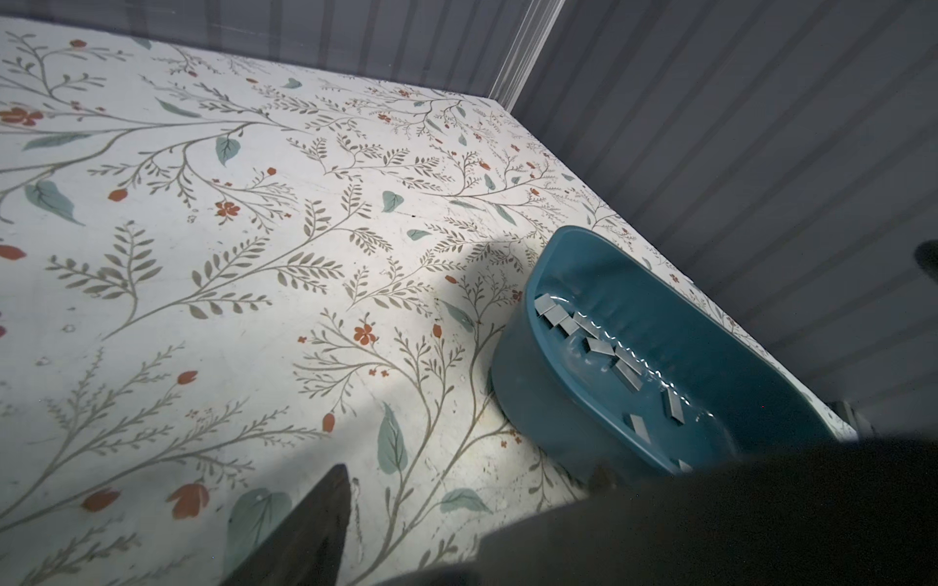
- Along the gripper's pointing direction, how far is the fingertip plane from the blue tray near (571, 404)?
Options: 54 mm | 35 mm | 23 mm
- 54 mm
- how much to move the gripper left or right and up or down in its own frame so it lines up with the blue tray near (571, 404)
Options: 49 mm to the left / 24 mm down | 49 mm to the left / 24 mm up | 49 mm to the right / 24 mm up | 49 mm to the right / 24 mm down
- 49 mm to the right / 24 mm down
